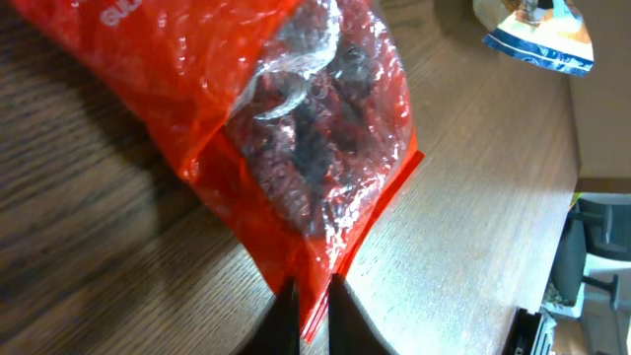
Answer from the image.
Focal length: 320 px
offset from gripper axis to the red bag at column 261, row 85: Left 16 millimetres / up 55 millimetres.
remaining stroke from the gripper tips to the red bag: 29 millimetres.
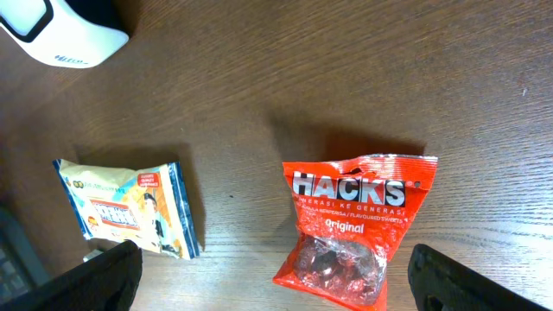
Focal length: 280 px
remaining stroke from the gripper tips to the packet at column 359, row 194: 105 millimetres.
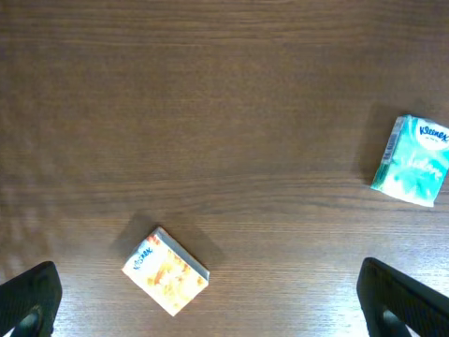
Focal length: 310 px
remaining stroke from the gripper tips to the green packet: 188 millimetres.
